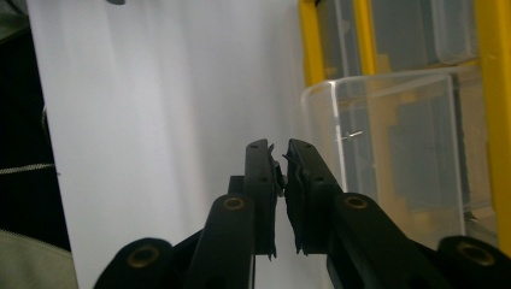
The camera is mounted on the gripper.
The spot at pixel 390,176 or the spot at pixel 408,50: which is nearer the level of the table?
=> spot at pixel 390,176
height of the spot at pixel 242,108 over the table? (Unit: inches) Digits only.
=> 0.0
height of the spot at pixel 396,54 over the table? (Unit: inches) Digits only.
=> 5.6
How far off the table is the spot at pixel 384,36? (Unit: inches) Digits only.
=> 5.2
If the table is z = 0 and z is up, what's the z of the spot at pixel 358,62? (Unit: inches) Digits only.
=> 4.3
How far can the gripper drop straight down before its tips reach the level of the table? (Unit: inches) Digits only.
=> 8.1
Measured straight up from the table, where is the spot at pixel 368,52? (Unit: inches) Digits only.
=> 4.8
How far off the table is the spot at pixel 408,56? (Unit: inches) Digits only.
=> 6.0
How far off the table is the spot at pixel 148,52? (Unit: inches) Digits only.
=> 0.0
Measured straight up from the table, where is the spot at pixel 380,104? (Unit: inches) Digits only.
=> 4.9
